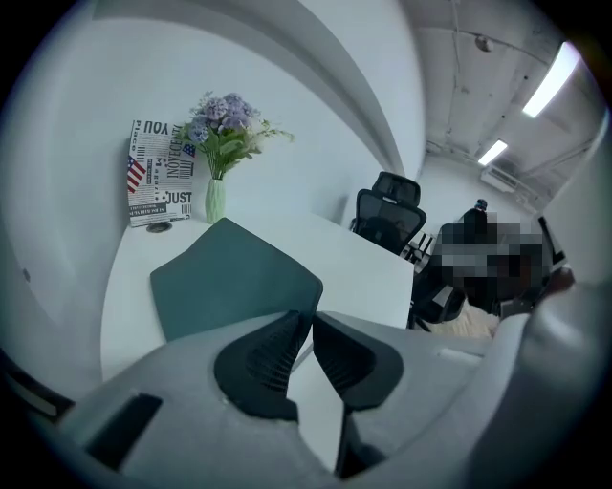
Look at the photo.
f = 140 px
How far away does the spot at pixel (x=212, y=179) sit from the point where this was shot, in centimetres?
32.1 centimetres from the camera.
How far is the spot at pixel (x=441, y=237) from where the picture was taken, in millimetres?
Looks like 755 millimetres.
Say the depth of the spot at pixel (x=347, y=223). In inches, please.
About 51.1 inches.
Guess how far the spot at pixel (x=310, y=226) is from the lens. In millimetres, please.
About 592 millimetres.
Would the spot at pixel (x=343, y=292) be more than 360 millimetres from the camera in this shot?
No
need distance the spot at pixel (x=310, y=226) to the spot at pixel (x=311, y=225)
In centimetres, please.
My estimate is 1.2 centimetres.
